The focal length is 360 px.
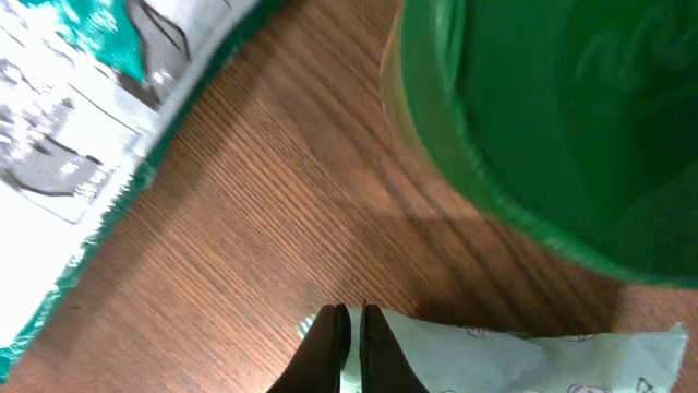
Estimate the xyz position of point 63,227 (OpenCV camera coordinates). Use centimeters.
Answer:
(-9.2, 1.1, 11.5)

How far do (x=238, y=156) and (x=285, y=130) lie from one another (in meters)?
0.02

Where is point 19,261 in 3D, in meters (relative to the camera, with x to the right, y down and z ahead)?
(-0.110, 0.022, 0.118)

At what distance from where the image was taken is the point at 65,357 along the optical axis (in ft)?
0.47

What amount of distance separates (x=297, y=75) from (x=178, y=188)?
0.194 feet

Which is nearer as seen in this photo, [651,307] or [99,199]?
[99,199]

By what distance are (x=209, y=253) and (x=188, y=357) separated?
4.6 cm

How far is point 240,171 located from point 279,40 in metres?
0.05

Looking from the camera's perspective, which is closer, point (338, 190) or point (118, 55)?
point (118, 55)

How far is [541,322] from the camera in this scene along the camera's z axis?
0.14 metres

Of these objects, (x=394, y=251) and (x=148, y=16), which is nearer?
(x=148, y=16)

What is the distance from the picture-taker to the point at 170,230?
0.13 m

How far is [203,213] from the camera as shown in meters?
0.13

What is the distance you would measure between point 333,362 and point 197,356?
95mm

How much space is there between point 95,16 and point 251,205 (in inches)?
2.82

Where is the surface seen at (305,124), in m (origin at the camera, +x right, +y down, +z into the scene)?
(-0.014, -0.024, 0.123)

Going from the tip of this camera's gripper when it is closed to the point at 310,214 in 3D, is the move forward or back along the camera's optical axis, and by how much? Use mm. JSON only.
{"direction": "forward", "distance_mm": 35}

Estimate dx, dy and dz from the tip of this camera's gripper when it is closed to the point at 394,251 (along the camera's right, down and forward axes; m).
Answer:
(0.018, -0.014, 0.037)

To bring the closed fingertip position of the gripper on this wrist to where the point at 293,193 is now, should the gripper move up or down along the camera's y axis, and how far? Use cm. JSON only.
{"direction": "up", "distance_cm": 3.5}

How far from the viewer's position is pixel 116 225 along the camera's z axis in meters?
0.13

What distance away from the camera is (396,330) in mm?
134

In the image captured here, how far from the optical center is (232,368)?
0.470 ft

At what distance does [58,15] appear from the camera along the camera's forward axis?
0.324 feet

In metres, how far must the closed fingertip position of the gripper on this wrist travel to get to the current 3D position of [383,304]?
0.04

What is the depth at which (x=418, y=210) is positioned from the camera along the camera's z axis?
0.13m
